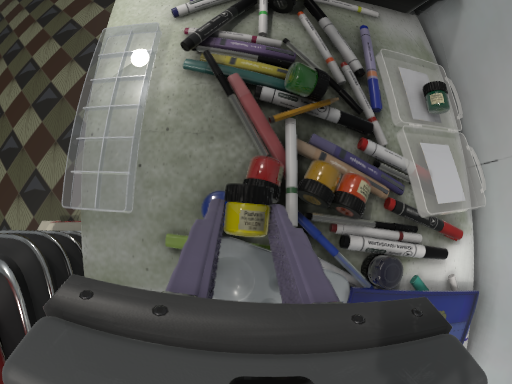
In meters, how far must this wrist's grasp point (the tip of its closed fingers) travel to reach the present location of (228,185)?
0.030

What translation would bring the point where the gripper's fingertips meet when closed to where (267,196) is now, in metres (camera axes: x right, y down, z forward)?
(0.016, -0.016, -0.018)

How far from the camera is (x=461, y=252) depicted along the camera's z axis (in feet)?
0.937

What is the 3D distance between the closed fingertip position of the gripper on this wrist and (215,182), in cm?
7.4

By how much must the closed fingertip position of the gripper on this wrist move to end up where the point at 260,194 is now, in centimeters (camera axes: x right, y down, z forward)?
(1.1, -1.7, -2.1)

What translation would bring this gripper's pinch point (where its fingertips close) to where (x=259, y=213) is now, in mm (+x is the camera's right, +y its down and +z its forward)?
(10, -3, -20)

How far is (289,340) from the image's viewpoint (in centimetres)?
6.1

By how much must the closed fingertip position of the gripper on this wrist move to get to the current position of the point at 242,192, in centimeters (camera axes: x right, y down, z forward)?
(-0.2, -1.8, -2.3)

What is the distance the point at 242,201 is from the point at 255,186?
0.014m

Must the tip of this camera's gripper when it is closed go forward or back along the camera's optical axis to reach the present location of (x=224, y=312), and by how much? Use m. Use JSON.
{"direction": "back", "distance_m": 0.138}

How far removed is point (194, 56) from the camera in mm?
285

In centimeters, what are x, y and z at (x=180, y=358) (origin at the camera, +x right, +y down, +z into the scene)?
(-1.7, 3.8, 5.0)

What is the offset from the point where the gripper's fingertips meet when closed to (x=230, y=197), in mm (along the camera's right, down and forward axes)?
(-11, -15, -18)

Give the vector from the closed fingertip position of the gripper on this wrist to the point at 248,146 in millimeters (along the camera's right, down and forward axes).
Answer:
(-1, -67, 68)

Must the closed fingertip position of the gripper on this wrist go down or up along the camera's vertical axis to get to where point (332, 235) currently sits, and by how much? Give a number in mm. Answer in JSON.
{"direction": "down", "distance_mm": 28}

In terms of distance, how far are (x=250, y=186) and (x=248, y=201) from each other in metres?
0.011

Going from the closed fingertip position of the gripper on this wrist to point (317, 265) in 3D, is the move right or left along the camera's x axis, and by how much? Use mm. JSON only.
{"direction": "right", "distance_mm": 37}

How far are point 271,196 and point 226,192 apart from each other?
0.110 ft

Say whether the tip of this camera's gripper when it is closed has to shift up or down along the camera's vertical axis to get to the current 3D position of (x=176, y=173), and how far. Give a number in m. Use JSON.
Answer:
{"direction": "up", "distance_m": 0.038}

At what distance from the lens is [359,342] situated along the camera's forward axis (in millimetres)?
60
